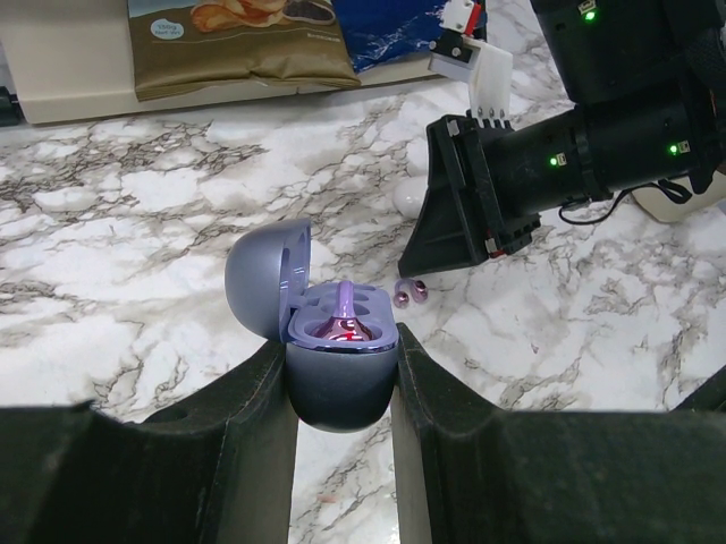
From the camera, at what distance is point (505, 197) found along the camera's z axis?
288mm

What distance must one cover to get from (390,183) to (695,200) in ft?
1.16

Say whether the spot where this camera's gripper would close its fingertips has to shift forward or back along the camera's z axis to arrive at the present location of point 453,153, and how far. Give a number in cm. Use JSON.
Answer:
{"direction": "forward", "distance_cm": 13.8}

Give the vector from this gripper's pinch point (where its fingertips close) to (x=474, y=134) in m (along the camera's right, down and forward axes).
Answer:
(0.074, -0.108, 0.128)

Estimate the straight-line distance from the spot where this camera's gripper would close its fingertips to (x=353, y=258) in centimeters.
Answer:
23.5

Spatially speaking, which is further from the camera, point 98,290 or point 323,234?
point 323,234

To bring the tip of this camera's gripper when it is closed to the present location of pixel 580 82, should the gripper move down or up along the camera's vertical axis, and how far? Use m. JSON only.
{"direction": "up", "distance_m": 0.120}

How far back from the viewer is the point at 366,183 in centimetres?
42.6

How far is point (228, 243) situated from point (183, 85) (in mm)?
138

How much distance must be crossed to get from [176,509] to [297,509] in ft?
0.12

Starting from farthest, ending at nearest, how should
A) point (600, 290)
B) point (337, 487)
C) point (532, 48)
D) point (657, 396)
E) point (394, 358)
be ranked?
1. point (532, 48)
2. point (600, 290)
3. point (657, 396)
4. point (394, 358)
5. point (337, 487)

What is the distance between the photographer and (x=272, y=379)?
9.6 cm

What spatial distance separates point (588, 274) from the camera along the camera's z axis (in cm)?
45.9

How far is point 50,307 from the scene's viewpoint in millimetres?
292

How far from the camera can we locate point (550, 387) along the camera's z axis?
381mm

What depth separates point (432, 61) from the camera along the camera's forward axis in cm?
30.3

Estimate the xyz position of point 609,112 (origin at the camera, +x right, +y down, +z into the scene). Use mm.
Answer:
(133, -90, 240)

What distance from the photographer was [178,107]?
0.39m

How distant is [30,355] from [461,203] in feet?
0.96

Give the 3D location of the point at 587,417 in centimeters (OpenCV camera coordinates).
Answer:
(1.7, 1.1, 3.5)

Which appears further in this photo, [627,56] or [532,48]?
[532,48]

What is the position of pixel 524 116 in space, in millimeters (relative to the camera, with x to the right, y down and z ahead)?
(200, -204, 558)

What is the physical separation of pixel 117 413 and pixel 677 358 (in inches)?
19.58

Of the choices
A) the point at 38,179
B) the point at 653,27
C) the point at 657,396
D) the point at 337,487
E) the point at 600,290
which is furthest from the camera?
the point at 600,290

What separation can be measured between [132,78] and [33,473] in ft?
1.36

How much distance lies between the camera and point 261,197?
38.3 cm
